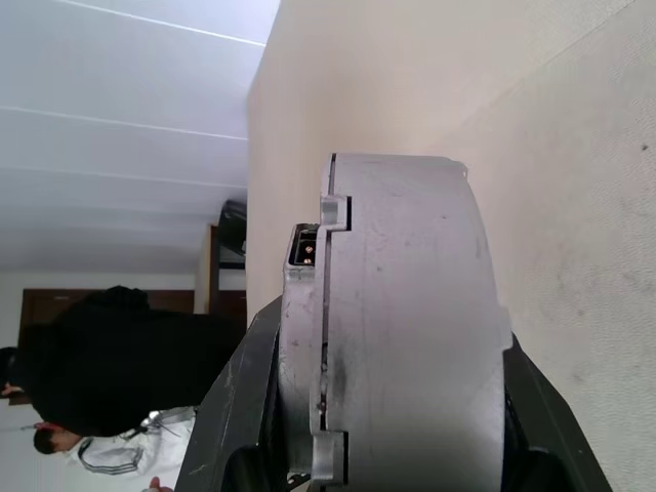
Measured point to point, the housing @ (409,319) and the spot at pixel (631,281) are 11.8 centimetres apart.
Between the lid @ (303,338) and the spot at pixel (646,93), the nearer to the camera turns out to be the lid @ (303,338).
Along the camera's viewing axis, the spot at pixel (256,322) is 8.0 centimetres out.
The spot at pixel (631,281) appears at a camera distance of 13.6 centimetres.
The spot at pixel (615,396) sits 13.8 centimetres from the camera.
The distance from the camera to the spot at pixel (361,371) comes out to 6.1 centimetres.
